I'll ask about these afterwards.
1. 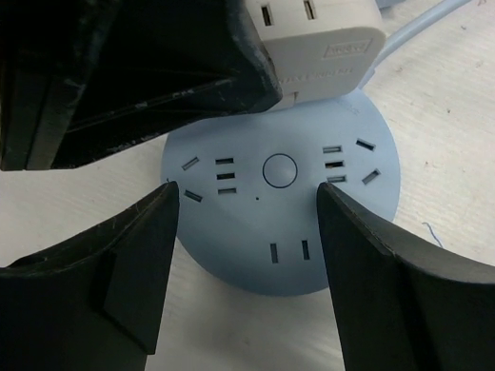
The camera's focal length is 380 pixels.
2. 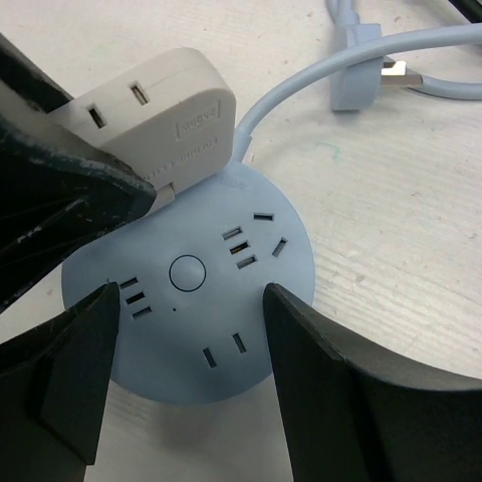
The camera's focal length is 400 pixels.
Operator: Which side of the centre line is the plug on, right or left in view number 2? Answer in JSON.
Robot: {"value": "left"}
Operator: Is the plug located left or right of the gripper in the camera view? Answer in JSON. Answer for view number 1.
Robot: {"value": "right"}
